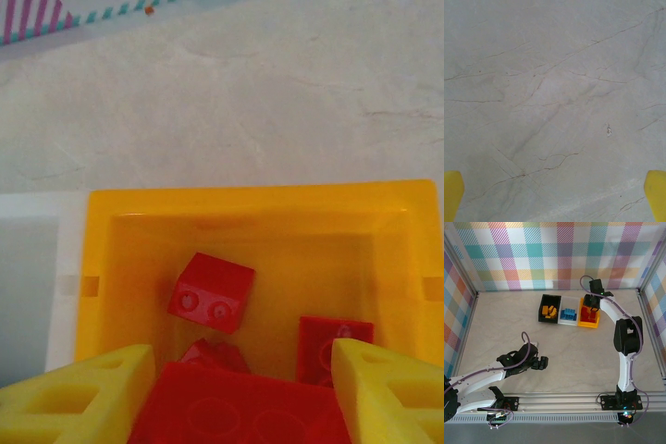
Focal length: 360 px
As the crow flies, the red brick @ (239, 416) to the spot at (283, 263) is one hundred eighteen millimetres.
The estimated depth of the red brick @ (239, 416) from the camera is seventy-eight millimetres.
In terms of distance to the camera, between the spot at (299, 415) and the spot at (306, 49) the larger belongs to the spot at (306, 49).
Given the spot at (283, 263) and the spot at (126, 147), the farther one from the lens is the spot at (126, 147).
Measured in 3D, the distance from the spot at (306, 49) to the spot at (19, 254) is two hundred ten millimetres.
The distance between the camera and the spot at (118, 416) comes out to sixty-eight millimetres.
